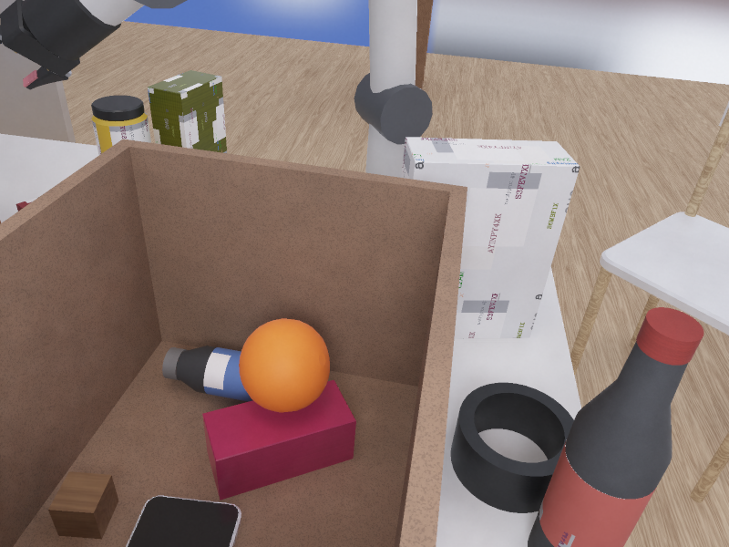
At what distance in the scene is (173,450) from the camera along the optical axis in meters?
0.509

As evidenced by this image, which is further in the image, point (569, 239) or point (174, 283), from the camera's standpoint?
point (569, 239)

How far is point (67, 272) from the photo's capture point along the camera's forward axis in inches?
17.46

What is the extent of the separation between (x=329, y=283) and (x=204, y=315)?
14.2cm

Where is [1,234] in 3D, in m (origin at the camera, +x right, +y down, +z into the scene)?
(-0.231, -0.025, 0.375)

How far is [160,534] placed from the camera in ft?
1.432

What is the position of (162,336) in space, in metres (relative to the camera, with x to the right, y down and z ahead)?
(-0.212, 0.067, 0.620)

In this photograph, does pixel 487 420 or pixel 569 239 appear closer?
pixel 487 420

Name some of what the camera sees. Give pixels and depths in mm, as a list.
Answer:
- bottle (619, 442): 353 mm
- box (500, 223): 580 mm

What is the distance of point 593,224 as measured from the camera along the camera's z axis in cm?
245.3

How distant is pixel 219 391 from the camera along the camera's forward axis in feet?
1.778

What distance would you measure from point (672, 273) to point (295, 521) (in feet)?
3.731

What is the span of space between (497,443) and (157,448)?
11.94 inches

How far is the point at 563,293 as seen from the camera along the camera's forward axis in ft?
6.647

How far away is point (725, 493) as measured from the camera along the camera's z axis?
1.386 meters

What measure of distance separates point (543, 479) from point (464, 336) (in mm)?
222

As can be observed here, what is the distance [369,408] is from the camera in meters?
0.563

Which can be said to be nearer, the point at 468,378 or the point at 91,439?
the point at 91,439
